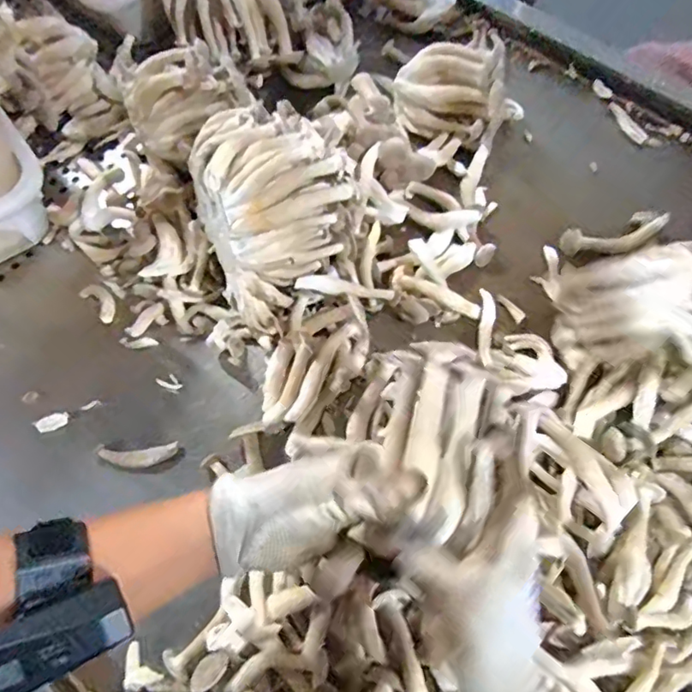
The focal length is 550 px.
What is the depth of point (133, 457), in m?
0.51
